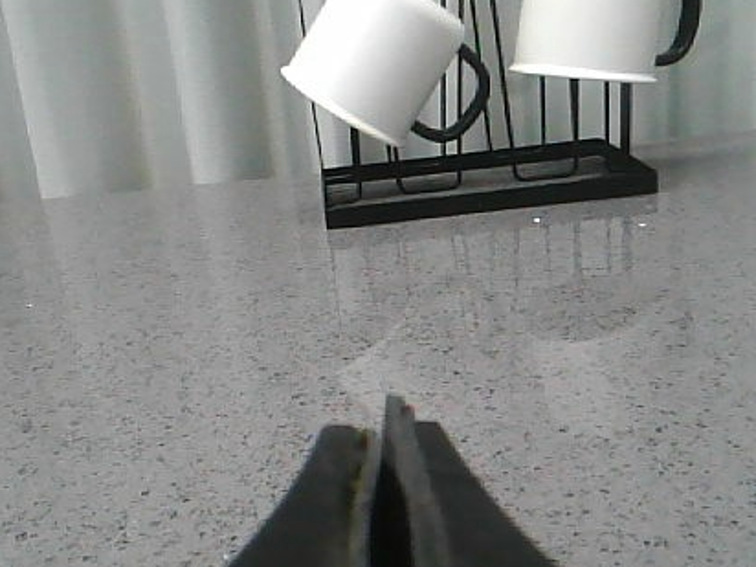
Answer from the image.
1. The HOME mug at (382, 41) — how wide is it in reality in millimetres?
Approx. 87 mm
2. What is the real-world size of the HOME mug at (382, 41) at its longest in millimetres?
Approx. 125 mm
